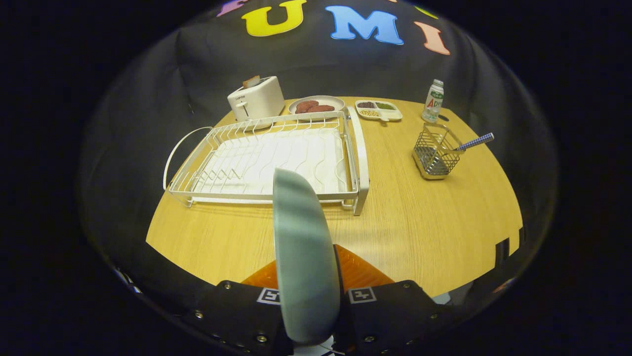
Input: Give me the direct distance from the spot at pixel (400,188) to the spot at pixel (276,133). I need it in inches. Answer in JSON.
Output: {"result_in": 14.1}
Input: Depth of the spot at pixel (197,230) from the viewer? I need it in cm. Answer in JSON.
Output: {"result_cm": 24.3}
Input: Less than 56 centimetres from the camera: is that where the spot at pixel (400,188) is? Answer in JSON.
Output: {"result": true}
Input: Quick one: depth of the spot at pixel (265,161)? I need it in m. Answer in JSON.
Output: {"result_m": 0.354}
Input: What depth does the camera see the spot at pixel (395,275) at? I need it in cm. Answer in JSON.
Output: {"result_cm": 16.5}
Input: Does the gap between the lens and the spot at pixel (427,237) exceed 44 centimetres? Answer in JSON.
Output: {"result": false}
